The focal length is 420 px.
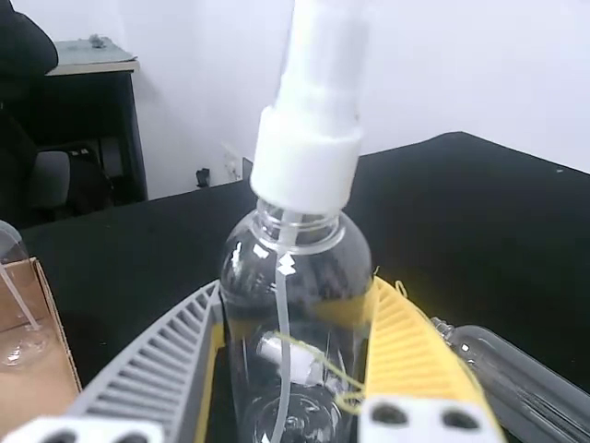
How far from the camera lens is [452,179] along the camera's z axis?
0.595 m

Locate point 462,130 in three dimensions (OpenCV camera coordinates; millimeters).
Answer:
(337, -160, 795)

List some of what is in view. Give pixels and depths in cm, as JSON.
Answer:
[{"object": "held bottle", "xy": [295, 333], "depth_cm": 10.4}]

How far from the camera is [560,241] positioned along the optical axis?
45.5 centimetres

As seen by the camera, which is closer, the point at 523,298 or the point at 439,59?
the point at 523,298

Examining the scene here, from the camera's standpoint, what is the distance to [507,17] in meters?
0.683

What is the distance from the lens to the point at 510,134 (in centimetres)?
73.0

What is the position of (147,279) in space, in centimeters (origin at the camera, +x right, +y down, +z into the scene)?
(-12.0, 5.6, 37.2)

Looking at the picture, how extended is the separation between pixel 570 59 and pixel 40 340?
758 millimetres

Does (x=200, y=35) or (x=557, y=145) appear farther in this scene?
(x=200, y=35)

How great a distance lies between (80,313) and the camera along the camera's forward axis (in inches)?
13.01

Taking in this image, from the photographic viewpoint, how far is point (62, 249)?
408 millimetres

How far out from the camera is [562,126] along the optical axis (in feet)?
2.169

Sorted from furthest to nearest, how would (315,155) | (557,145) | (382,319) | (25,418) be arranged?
(557,145) → (25,418) → (382,319) → (315,155)

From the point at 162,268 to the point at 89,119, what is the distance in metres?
1.331

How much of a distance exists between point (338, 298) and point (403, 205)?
44.0 centimetres

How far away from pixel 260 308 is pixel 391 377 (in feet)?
0.112

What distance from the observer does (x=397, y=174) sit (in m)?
0.608
